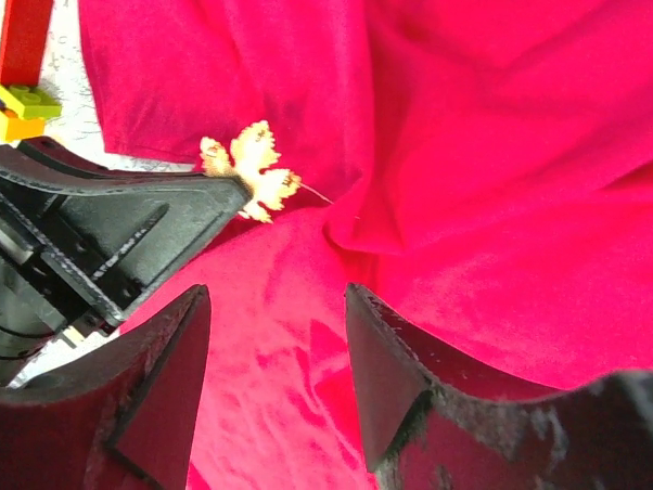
[request] Is the horizontal gap from the red toy block at x=4, y=12 to the right edge bigger than half the image width?
[reply] yes
[request] Should someone behind the camera, looking the same way, grab the cloth at x=496, y=105 with their left or right hand if they want to reach across their body?
[reply] left
[request] Does the cloth at x=496, y=105 come after or before the image centre in a left-to-right scan?
[reply] after
